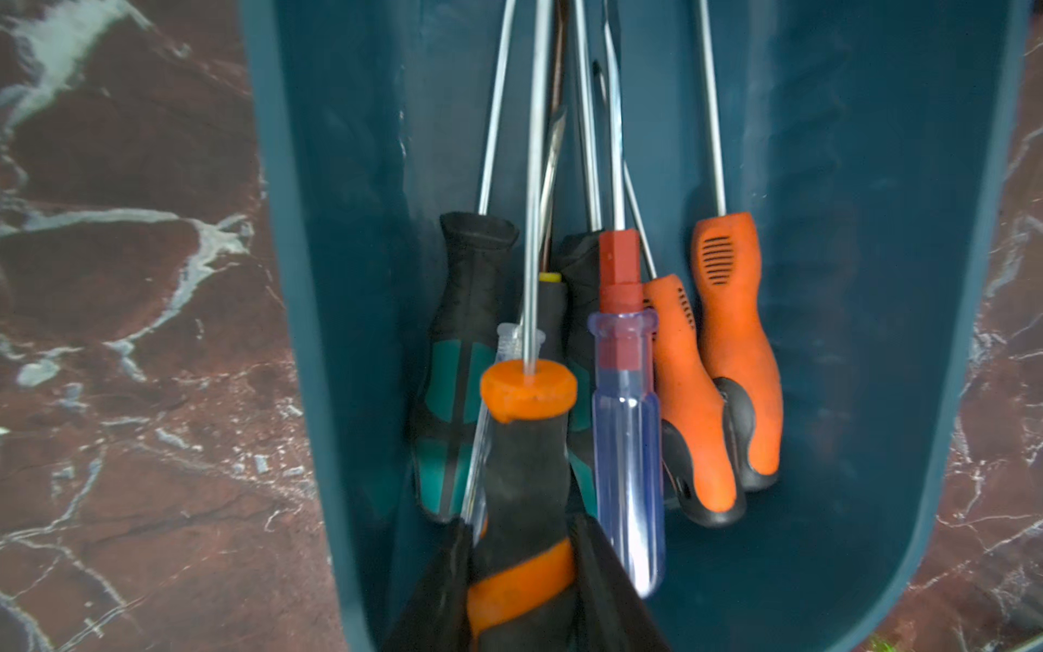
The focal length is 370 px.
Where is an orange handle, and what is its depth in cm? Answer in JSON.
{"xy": [726, 250], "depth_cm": 13.0}
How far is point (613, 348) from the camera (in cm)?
10.7
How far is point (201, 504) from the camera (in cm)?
13.9
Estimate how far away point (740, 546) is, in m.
0.143
